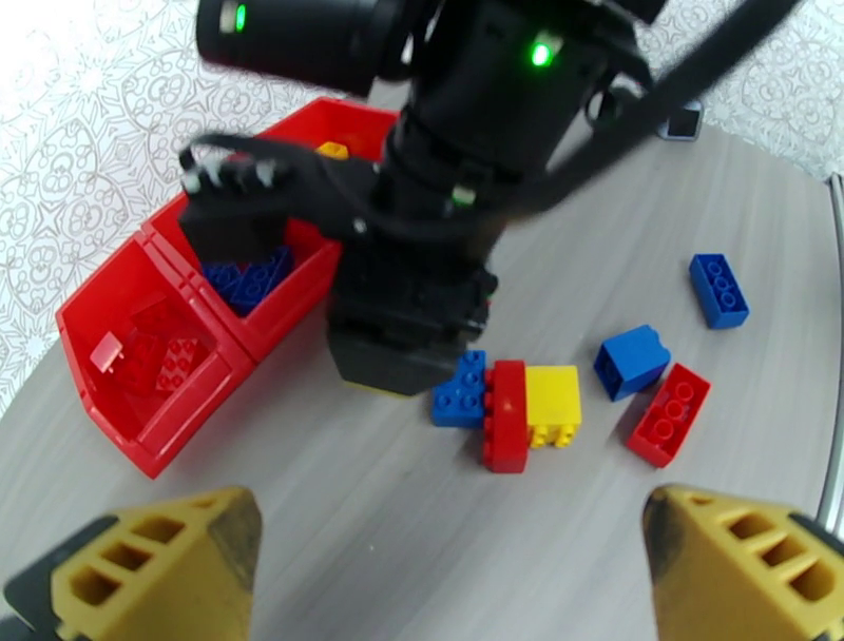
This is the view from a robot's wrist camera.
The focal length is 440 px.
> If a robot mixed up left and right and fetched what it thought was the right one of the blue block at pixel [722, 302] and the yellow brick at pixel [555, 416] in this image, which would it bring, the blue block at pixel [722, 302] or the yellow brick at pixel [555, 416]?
the yellow brick
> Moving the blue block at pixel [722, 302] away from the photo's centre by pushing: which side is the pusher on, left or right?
left
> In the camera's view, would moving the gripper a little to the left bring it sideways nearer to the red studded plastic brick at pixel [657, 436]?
no
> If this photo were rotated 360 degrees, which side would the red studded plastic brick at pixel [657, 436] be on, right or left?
right
